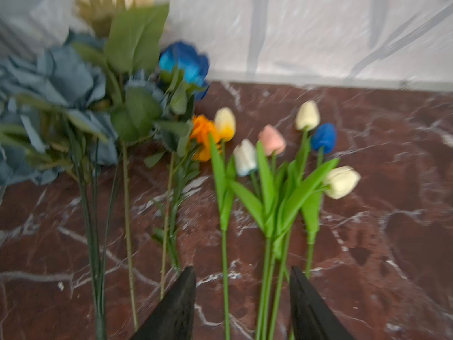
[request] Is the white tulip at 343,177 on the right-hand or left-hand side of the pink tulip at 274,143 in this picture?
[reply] right
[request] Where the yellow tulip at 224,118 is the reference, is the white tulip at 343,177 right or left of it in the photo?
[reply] right
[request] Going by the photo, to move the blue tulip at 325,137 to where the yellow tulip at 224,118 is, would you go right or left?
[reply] left
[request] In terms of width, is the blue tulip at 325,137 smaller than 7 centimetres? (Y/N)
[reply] Y
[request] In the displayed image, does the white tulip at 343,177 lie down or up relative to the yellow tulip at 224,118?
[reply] down
